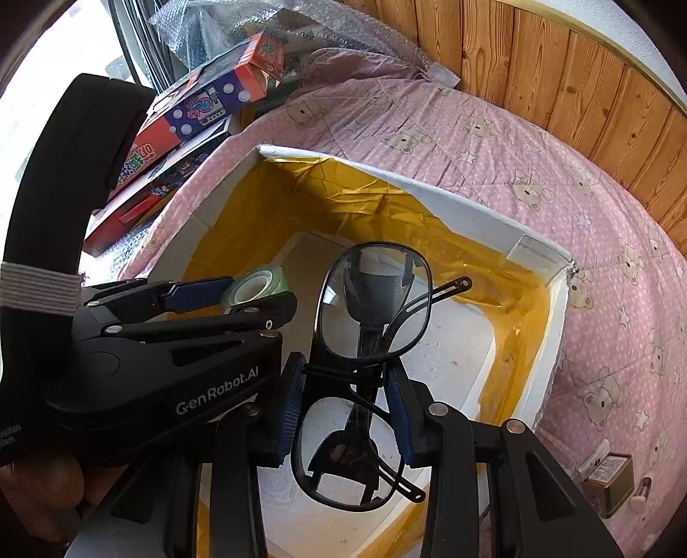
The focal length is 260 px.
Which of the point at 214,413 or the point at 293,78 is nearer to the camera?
the point at 214,413

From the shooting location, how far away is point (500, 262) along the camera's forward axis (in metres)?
0.138

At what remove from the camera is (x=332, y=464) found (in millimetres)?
101

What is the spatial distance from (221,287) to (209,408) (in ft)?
0.384

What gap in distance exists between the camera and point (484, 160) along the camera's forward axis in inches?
10.87

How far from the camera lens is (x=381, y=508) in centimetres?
16.3

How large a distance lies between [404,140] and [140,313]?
351 millimetres

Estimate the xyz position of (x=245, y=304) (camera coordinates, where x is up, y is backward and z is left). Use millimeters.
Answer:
(-7, -122, 47)

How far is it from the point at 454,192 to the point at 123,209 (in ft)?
1.683

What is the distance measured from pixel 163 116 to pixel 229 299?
1.157ft

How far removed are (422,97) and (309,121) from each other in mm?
197

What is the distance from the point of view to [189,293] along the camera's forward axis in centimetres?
14.3

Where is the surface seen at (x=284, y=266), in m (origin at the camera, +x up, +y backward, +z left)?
(0.024, -0.259, 0.059)

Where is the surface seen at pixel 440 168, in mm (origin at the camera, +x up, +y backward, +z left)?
(149, -282, -118)

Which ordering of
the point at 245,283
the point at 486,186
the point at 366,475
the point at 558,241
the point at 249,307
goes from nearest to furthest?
the point at 366,475
the point at 249,307
the point at 245,283
the point at 558,241
the point at 486,186

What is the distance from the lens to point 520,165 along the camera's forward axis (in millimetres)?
265

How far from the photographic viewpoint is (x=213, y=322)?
0.093 m

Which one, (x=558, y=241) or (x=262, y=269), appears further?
(x=558, y=241)

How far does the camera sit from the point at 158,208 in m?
0.340

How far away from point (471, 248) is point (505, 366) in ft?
0.266

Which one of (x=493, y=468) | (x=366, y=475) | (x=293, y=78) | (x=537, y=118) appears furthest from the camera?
(x=293, y=78)

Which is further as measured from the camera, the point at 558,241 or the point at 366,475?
the point at 558,241

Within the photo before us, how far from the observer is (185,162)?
0.971 ft
